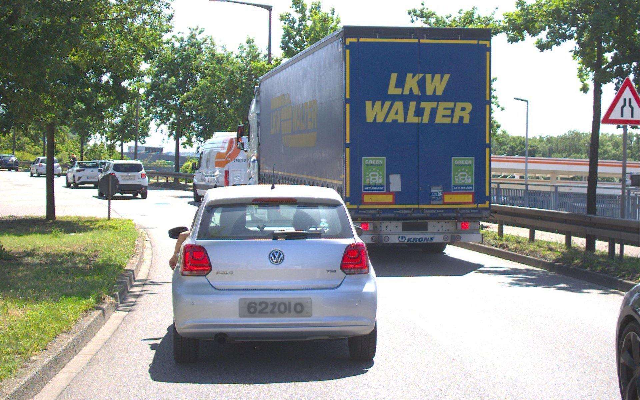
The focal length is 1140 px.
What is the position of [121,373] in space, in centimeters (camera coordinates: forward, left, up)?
(894, 154, -138)

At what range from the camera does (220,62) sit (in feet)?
214

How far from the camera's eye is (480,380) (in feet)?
28.5

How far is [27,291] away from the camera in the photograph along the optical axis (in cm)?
1321

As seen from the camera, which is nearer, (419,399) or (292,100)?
(419,399)

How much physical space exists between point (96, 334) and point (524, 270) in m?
9.54

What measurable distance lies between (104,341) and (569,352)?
4234 mm

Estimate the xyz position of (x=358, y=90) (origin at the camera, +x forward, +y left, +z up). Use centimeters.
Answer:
(1898, -67, 175)

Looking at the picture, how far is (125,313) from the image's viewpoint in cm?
1278

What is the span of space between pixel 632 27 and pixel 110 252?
9.97 m

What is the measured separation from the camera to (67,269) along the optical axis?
613 inches

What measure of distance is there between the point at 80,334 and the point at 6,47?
8.17 meters

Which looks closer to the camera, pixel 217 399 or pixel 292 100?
pixel 217 399

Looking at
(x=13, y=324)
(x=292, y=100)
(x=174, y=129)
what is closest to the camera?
(x=13, y=324)

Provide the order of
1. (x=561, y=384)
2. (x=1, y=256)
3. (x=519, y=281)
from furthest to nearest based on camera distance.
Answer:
1. (x=1, y=256)
2. (x=519, y=281)
3. (x=561, y=384)

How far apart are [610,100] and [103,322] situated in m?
11.5

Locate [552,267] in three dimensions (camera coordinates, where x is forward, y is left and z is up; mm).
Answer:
(18528, -3814, -1146)

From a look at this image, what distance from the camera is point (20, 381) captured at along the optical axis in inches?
306

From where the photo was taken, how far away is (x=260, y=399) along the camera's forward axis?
8.25 metres

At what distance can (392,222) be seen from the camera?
23.0 m

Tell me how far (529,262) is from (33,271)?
28.3 ft

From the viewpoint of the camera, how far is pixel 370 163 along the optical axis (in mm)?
19087

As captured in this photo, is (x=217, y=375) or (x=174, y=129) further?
(x=174, y=129)
